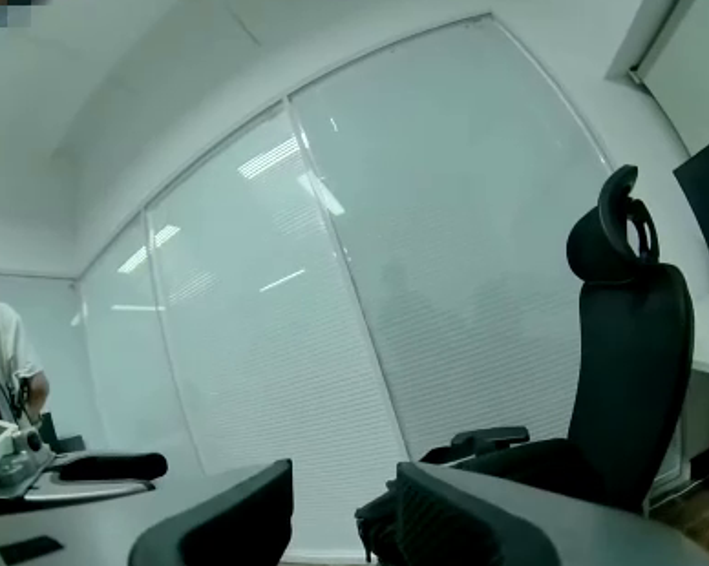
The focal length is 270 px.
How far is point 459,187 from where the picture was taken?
1.12 meters

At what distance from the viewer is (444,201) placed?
1131 mm

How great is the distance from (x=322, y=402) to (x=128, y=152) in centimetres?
250.9

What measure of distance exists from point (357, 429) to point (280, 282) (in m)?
0.77

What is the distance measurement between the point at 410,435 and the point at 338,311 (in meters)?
0.61

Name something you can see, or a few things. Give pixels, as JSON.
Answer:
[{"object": "person", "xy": [11, 335]}]

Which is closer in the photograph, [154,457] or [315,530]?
[154,457]

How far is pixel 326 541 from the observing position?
105.9cm

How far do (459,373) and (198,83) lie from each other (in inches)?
99.02

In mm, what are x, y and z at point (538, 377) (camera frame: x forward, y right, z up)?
(938, 723, -344)

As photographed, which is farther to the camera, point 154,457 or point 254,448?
point 254,448

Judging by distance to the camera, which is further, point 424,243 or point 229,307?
point 229,307

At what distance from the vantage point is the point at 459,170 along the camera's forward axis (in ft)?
3.71

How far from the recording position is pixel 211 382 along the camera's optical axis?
1349 millimetres

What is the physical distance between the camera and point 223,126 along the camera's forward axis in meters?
1.54

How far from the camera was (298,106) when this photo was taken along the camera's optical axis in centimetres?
140.7

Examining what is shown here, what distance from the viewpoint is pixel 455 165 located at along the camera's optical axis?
113.7 centimetres

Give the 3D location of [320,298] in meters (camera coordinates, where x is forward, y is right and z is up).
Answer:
(1.224, -0.150, -0.068)
